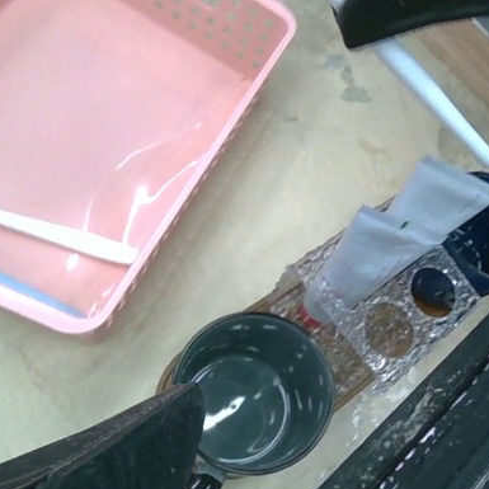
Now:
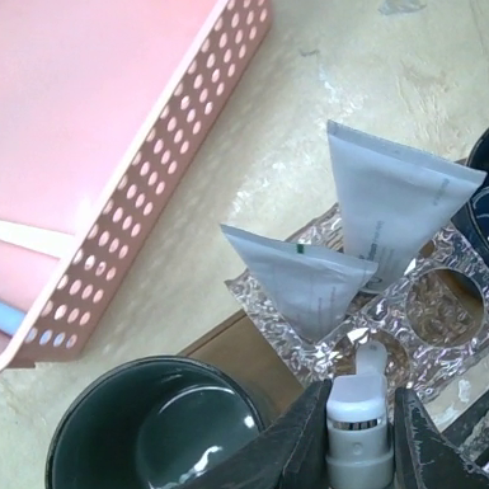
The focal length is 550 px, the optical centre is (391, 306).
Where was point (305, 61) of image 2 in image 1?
[287, 125]
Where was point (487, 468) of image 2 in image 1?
[432, 431]
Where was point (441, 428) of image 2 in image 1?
[395, 405]
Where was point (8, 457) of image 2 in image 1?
[31, 430]
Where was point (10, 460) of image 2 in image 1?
[33, 432]
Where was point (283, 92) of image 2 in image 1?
[271, 145]
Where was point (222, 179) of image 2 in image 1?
[225, 205]
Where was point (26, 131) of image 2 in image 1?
[52, 147]
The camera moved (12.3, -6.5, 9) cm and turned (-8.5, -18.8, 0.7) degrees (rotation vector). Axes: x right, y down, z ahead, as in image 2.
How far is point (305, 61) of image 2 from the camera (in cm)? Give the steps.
Same point in image 1: (287, 125)
Lens distortion: small
With the camera's turn undone = (287, 125) rotated by (8.5, 18.8, -0.7) degrees = (466, 31)
Shift in x = 466 - 305 = 161 px
Pixels from centre = 466 - 391 = 75 px
Depth = (focal length * move right - pixels from centre * move ahead) / shift = (550 * 12.3 - 75 * 9) / 161 = (6765 - 675) / 161 = 6090 / 161 = 37.8 cm
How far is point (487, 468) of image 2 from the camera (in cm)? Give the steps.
Same point in image 1: (432, 431)
Lens distortion: small
With the camera's turn undone = (432, 431) rotated by (8.5, 18.8, -0.7) degrees = (623, 352)
Shift in x = 623 - 487 = 136 px
Pixels from centre = 623 - 391 = 232 px
Depth = (focal length * move right - pixels from centre * move ahead) / shift = (550 * 12.3 - 232 * 9) / 136 = (6765 - 2088) / 136 = 4677 / 136 = 34.4 cm
